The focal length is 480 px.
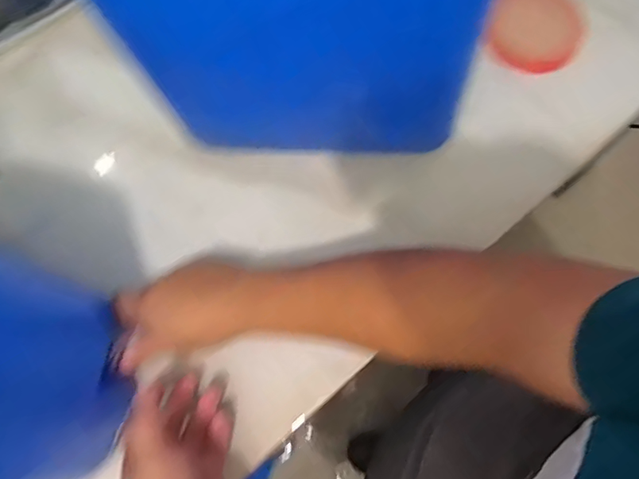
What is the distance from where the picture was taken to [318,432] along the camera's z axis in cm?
134.4

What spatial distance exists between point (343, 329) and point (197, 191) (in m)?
0.30

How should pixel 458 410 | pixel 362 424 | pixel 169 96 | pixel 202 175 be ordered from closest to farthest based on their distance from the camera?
pixel 458 410 < pixel 169 96 < pixel 202 175 < pixel 362 424

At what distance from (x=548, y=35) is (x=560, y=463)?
1.823ft

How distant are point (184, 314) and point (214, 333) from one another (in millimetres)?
30

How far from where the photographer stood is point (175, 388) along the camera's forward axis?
0.50 m

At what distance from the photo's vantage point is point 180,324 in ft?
1.39

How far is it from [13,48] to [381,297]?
0.56 metres

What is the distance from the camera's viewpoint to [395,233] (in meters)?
0.64

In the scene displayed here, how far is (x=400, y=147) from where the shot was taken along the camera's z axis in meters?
0.53

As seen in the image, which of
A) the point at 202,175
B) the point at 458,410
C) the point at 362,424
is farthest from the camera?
the point at 362,424

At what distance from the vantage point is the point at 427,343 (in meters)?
0.35

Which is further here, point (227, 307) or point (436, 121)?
point (436, 121)

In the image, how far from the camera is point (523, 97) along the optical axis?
62.0 cm

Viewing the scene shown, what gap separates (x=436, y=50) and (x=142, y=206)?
396 mm

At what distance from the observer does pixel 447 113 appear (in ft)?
1.58

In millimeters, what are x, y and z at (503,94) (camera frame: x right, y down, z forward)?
(256, -202, 626)

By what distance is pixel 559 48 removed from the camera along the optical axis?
598 millimetres

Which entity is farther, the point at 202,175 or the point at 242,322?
the point at 202,175

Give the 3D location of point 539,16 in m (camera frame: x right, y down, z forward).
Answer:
(0.297, -0.302, 0.595)

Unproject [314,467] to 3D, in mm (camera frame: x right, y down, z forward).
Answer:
(-5, 598, 1344)

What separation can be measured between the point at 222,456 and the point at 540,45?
618 mm
